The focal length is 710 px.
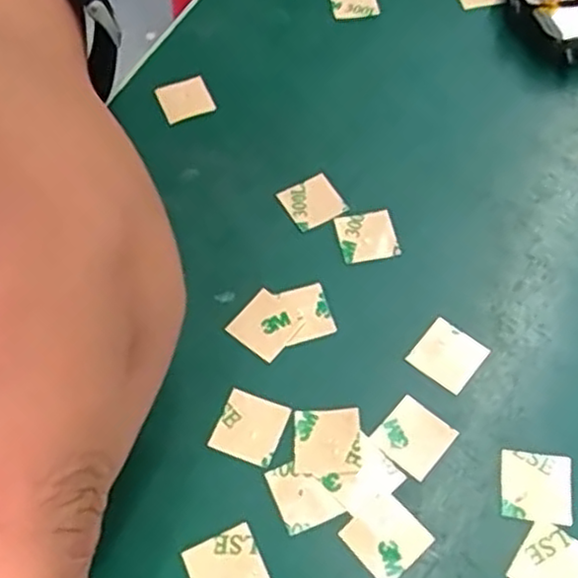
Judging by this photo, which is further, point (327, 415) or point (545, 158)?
point (545, 158)

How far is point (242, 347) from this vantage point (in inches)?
7.05

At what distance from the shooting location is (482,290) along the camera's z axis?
18.5cm

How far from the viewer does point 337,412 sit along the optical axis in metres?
0.169

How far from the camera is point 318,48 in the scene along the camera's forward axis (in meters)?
0.238

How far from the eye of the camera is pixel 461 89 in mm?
226

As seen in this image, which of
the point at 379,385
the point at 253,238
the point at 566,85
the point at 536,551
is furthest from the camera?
the point at 566,85

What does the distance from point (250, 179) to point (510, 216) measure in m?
0.074

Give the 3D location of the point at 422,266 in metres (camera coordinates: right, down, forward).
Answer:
(0.036, -0.006, 0.190)

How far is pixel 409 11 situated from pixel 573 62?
5.8 cm

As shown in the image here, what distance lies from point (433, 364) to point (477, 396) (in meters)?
0.013

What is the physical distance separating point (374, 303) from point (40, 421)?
100 mm

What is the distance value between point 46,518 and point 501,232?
5.44 inches

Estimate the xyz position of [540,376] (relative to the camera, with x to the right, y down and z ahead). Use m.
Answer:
(0.061, 0.021, 0.172)

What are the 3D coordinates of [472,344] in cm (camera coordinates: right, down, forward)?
(4.6, 1.4, 17.7)

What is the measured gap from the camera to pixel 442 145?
0.210 metres

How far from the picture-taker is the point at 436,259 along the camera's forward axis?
0.191m

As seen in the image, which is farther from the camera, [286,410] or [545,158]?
[545,158]

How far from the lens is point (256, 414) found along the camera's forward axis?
0.170 metres

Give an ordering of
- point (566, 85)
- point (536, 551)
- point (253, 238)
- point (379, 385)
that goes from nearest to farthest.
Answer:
point (536, 551) < point (379, 385) < point (253, 238) < point (566, 85)

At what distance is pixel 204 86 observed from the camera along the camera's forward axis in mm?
226

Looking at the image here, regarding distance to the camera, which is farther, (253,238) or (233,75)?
(233,75)

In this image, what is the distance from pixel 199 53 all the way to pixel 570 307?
139 millimetres
